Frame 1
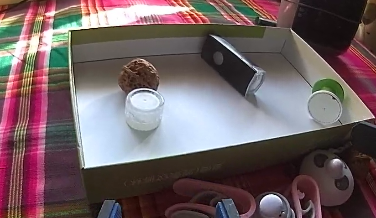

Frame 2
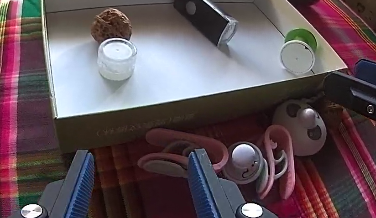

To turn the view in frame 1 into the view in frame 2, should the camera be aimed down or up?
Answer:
down
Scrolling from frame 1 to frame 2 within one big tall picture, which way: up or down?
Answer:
down
